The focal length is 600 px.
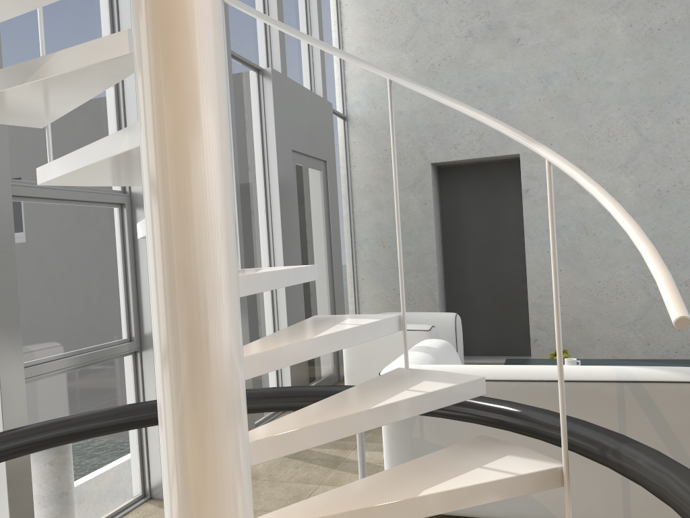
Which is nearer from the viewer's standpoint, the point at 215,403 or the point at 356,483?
the point at 215,403

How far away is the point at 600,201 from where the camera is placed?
1.43 m

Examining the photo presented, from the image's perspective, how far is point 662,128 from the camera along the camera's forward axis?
5550 millimetres

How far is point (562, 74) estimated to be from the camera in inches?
229

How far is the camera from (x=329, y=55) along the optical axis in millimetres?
6237

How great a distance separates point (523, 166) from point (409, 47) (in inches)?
68.7

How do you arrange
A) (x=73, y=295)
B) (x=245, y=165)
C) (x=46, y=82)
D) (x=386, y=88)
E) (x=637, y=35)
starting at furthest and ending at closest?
(x=386, y=88) > (x=637, y=35) > (x=245, y=165) > (x=73, y=295) > (x=46, y=82)

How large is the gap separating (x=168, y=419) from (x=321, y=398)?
3.82 feet

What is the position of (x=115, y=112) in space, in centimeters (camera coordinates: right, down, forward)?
(-120, -76, 312)

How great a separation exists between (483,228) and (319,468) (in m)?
3.76

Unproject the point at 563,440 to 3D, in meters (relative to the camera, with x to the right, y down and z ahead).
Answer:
(0.62, 0.51, 1.68)

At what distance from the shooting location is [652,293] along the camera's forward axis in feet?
18.5

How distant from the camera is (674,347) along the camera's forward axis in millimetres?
5582

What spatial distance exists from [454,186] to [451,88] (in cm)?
104

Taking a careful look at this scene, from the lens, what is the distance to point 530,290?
5.99m

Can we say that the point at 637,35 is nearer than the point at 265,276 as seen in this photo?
No

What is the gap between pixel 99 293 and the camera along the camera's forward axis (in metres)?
2.94

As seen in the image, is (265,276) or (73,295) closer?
(265,276)

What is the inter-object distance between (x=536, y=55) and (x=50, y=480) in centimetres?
545

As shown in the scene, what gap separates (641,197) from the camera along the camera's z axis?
563cm

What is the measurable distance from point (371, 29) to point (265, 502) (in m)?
5.09

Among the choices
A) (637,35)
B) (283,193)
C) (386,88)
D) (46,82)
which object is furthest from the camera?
(386,88)

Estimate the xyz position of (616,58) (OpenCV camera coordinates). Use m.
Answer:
(2.57, -1.90, 5.66)
